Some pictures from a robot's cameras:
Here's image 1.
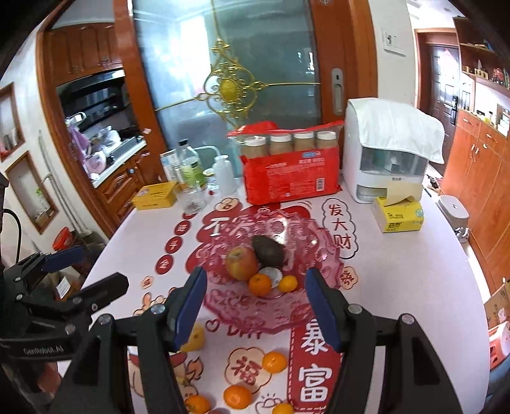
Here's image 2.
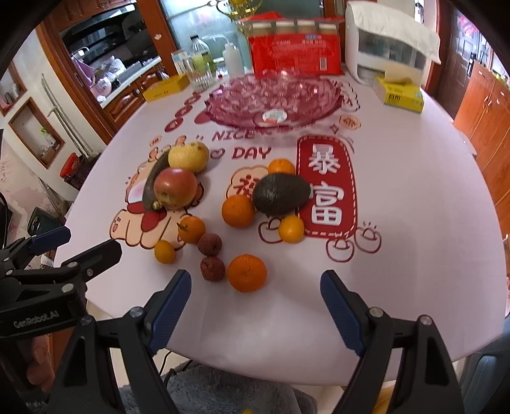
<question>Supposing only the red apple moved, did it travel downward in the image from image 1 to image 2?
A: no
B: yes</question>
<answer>A: no</answer>
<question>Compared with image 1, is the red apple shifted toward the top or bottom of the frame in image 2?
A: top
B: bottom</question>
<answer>A: top</answer>
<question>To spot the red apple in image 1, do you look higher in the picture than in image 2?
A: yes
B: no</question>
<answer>B: no</answer>
